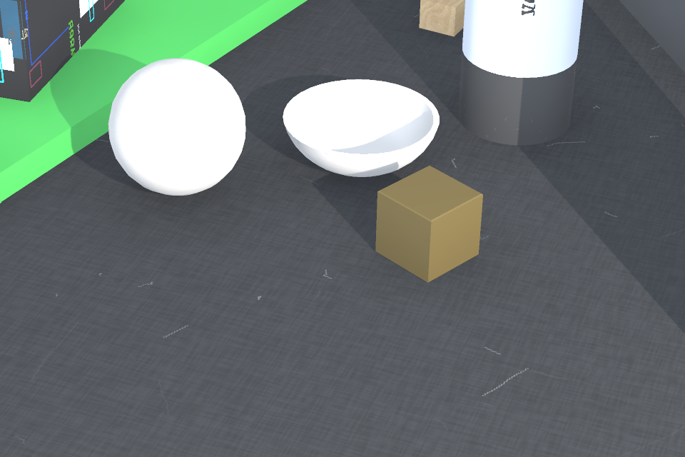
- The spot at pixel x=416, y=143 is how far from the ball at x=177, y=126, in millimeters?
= 121
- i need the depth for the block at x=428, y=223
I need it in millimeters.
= 738
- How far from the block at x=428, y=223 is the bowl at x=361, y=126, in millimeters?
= 138
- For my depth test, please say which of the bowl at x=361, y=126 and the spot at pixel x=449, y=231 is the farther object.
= bowl at x=361, y=126
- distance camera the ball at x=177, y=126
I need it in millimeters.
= 771
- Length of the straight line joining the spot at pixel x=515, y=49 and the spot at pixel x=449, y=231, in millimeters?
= 127
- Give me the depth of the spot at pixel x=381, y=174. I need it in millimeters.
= 821
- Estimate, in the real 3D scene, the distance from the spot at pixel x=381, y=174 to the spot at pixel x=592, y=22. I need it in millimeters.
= 227
